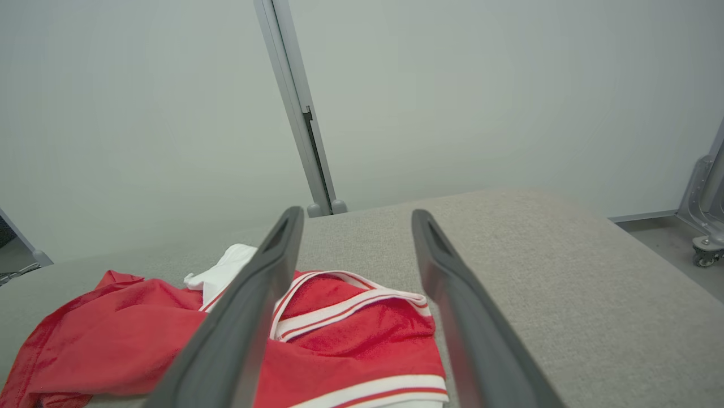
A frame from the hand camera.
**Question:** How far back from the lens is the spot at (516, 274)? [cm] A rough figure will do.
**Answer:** About 29 cm.

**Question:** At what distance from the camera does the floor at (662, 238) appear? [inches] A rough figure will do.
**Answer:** I'd say 27 in.

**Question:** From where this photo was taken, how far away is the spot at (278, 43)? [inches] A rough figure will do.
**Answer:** About 23 in.

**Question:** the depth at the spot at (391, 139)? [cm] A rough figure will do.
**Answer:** Looks like 68 cm.

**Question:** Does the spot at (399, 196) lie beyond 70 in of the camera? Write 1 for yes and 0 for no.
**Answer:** 0

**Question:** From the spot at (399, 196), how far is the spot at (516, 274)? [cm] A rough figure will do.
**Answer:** It comes to 47 cm.

